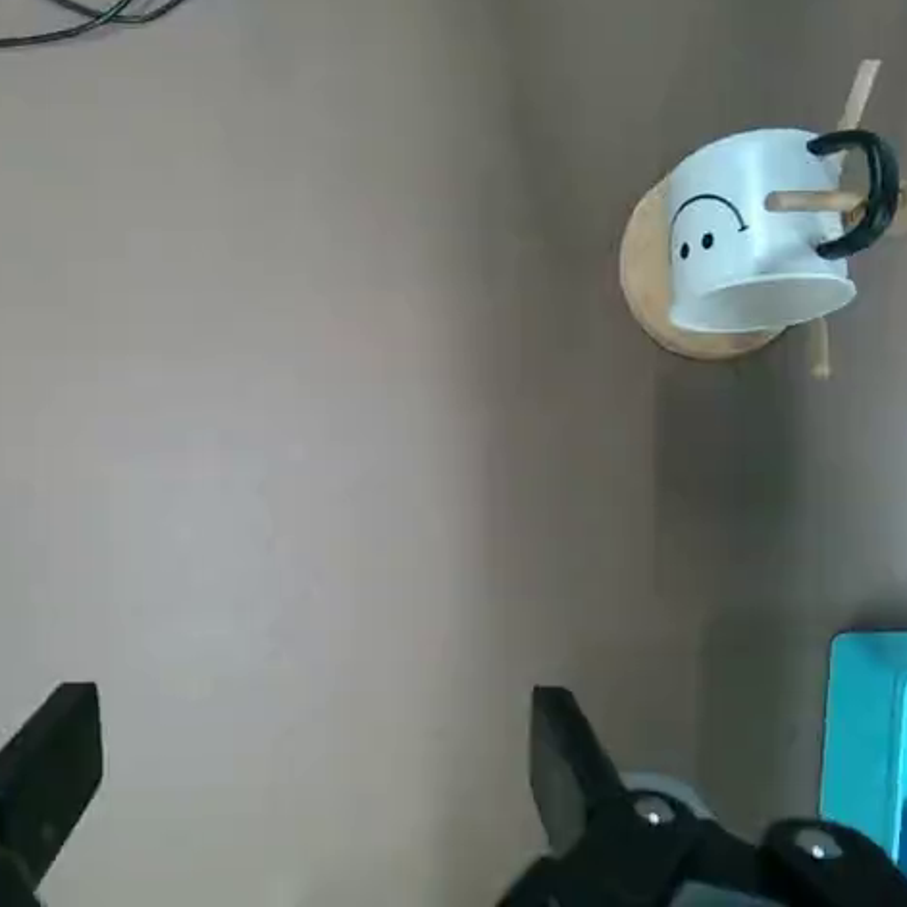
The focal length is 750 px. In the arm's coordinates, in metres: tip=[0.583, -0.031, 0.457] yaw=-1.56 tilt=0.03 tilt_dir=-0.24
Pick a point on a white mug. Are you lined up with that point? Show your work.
White mug: at (750, 232)
Spot straight below the gripper: (354, 462)
Offset right in the image: about 0.208 m
Offset up in the image: about 0.142 m
Image right, in the arm's axes = (cos(yaw), sin(yaw)) = (cos(-1.56), sin(-1.56)) = (0.011, -1.000)
Image up, in the arm's axes = (-sin(yaw), cos(yaw)) = (1.000, 0.011)
Move = offset right * image right + offset up * image up = 0.208 * (0.011, -1.000) + 0.142 * (1.000, 0.011) = (0.144, -0.206) m
Goal = tip + move = (0.583, -0.031) + (0.144, -0.206) = (0.727, -0.237) m
Length of the move = sqrt(0.144^2 + (-0.206)^2) = 0.251 m
Lined up (within 0.02 m)? 0.251 >= 0.02, so no
